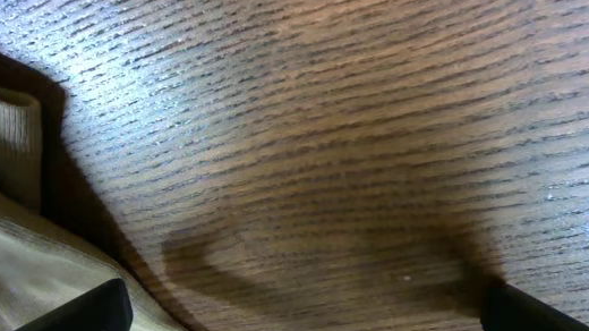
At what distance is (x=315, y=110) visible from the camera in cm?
8.2

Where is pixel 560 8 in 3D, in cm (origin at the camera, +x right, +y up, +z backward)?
(5.0, 2.9, -6.5)

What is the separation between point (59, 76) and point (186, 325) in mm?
79

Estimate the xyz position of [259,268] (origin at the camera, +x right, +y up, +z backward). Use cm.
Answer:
(-0.9, -2.8, -10.2)

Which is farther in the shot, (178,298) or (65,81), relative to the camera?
(178,298)

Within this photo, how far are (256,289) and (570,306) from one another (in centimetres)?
8.3

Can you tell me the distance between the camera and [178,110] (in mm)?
87

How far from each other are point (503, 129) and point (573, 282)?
46 millimetres

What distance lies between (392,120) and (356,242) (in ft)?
0.108

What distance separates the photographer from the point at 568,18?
6.6 centimetres

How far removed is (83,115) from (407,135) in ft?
0.257

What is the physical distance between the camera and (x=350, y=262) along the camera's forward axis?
9.6cm

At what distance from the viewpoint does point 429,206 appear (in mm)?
86

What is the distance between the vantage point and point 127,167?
96 mm

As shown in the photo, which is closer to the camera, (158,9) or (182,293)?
(158,9)

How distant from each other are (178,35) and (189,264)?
0.062 meters

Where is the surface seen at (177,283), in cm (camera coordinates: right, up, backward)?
(-3.4, -3.5, -11.0)

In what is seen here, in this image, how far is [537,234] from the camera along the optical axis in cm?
8.3

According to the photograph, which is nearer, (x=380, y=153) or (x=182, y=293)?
(x=380, y=153)

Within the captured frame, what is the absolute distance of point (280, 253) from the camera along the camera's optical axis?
0.099m

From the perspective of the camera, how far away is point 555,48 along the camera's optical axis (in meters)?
0.068
